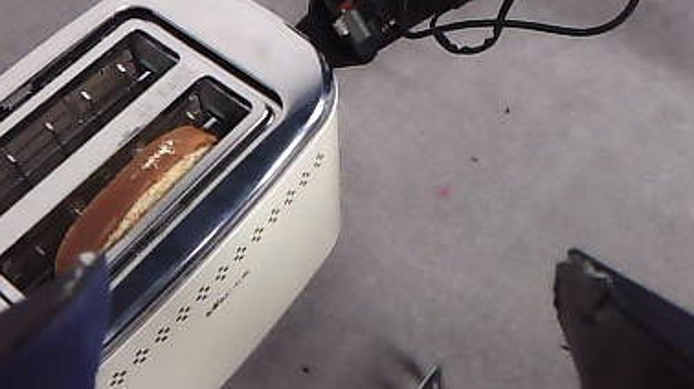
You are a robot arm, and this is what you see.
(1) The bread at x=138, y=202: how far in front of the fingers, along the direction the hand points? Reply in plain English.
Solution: Estimated 24.1 centimeters.
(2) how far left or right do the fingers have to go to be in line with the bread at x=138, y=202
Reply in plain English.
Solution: Something like 9.3 centimeters to the left.
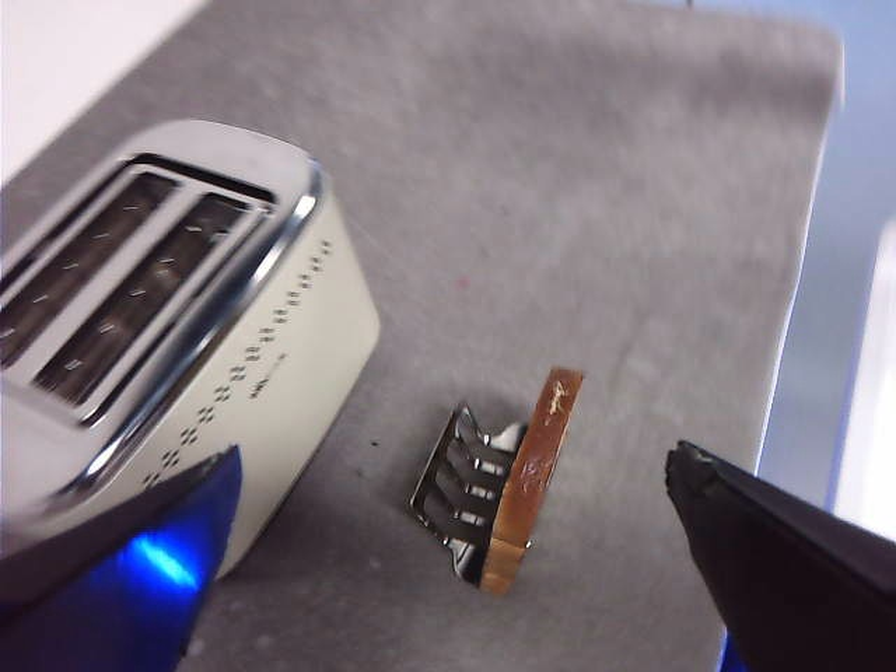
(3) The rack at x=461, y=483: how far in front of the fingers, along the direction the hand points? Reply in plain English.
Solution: Estimated 25.0 centimeters.
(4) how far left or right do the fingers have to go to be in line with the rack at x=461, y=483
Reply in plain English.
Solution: Something like 0.2 centimeters to the right.
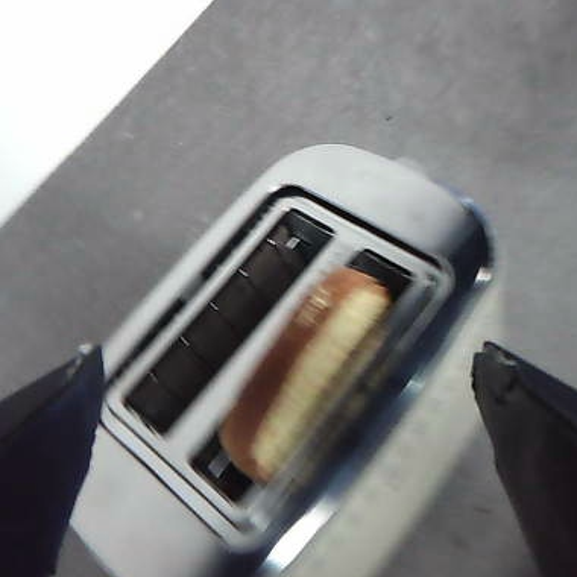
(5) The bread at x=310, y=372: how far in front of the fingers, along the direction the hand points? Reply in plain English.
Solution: Estimated 15.4 centimeters.
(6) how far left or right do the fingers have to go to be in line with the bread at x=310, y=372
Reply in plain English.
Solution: Something like 0.9 centimeters to the right.
